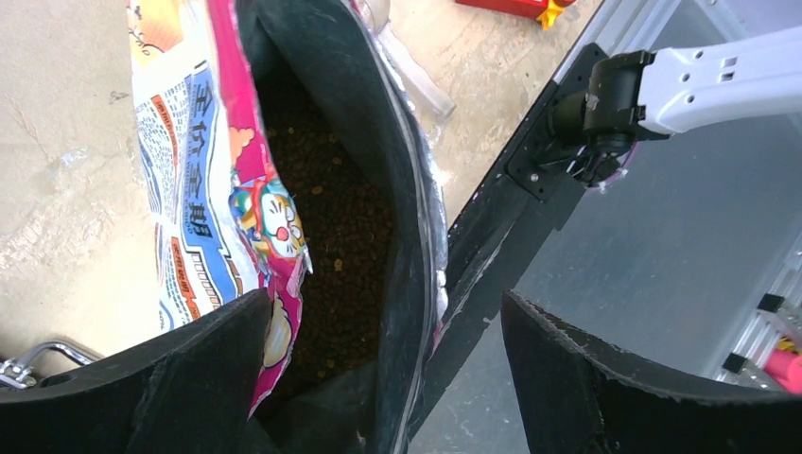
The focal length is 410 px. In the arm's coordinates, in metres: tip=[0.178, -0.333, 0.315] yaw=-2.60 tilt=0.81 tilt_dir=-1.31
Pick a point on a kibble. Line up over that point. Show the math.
Kibble: at (345, 227)
Going straight down, the gripper lands at: (331, 245)
Offset right in the picture ≈ 0.011 m
Offset up in the picture ≈ 0.014 m
Picture right, in the arm's axes = (cos(yaw), sin(yaw)) = (cos(-2.60), sin(-2.60)) = (-0.857, -0.516)
Picture up, in the arm's axes = (-sin(yaw), cos(yaw)) = (0.516, -0.857)
Move = offset right × picture right + offset up × picture up = 0.011 × (-0.857, -0.516) + 0.014 × (0.516, -0.857) = (-0.002, -0.018) m
Target = tip + move = (0.178, -0.333) + (-0.002, -0.018) = (0.176, -0.351) m
Length of the move = √((-0.002)² + (-0.018)²) = 0.018 m
Lined up before the move (within 0.02 m)? 0.018 < 0.02, so yes
